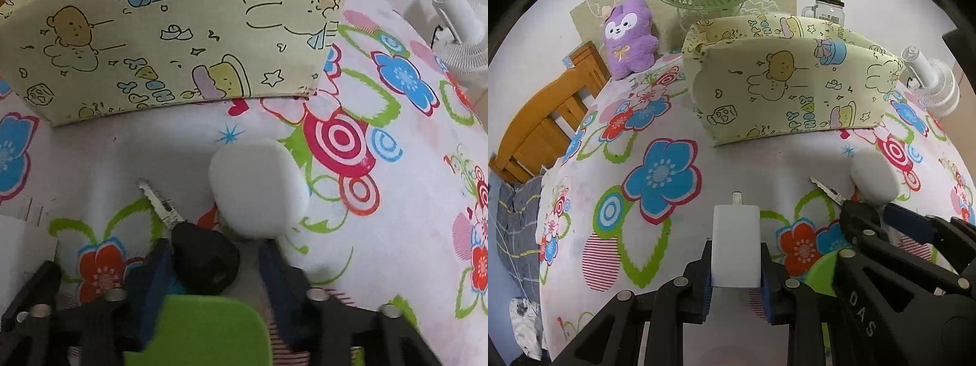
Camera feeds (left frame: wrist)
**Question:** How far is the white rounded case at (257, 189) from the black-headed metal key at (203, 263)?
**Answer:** 4.2 cm

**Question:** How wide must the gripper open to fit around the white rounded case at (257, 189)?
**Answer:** 4.5 cm

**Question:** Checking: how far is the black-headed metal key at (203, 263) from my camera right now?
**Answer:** 11.2 cm

